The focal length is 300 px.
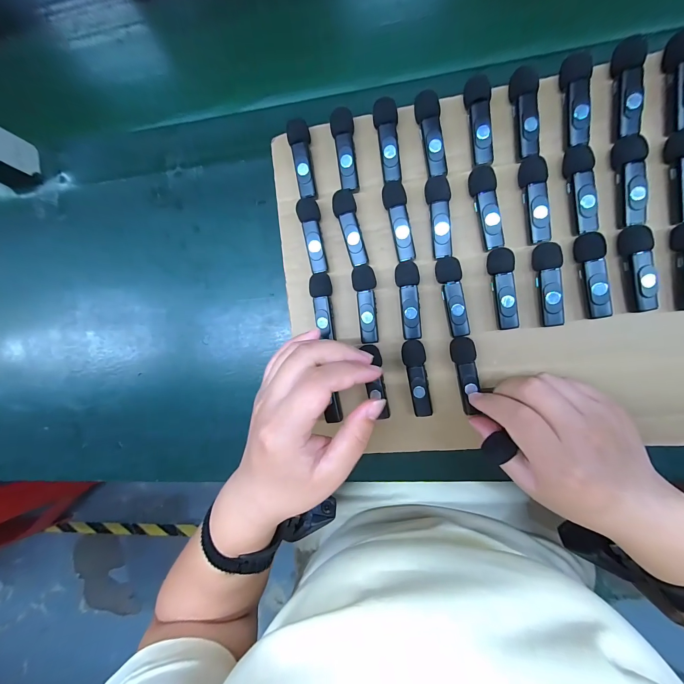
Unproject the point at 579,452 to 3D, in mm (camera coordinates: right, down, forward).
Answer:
(146, 68, 187)

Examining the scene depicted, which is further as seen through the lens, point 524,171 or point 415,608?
point 524,171

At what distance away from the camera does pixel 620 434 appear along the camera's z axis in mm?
198

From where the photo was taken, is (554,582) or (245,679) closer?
(245,679)

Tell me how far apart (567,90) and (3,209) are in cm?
59.8

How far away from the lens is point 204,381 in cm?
35.5

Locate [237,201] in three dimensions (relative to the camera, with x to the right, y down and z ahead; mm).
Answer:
(-114, -153, 330)

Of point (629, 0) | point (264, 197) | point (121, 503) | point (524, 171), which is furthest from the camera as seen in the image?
point (121, 503)

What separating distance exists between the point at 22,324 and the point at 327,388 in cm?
44.4

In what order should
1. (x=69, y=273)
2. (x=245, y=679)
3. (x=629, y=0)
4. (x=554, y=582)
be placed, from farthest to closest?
(x=629, y=0)
(x=69, y=273)
(x=554, y=582)
(x=245, y=679)

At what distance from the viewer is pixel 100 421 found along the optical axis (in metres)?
0.371

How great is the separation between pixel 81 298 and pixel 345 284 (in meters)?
0.327

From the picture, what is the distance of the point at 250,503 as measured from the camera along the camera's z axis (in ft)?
0.659

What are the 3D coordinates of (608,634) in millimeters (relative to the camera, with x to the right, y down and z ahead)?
(150, 164, 170)

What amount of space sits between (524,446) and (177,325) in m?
0.358

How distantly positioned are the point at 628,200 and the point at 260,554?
392 millimetres

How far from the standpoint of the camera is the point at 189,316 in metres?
0.351

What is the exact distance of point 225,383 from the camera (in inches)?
13.81

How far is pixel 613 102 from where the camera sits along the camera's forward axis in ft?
0.754

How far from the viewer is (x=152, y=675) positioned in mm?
207

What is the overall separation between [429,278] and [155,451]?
365mm

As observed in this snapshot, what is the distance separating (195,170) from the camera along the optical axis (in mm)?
333

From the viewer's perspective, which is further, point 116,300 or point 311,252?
point 116,300
